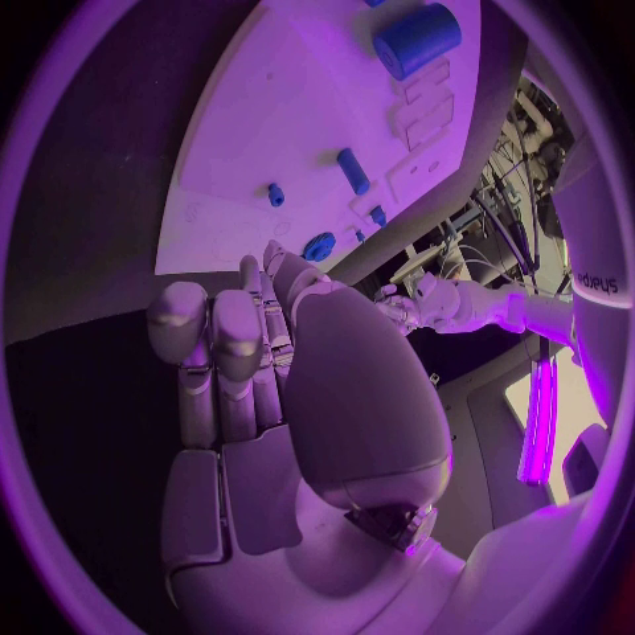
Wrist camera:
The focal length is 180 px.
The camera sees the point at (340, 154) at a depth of 14 cm.
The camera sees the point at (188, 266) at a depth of 18 cm.
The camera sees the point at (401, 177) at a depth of 22 cm.
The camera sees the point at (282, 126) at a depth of 10 cm.
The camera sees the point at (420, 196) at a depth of 30 cm.
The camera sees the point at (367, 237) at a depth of 39 cm.
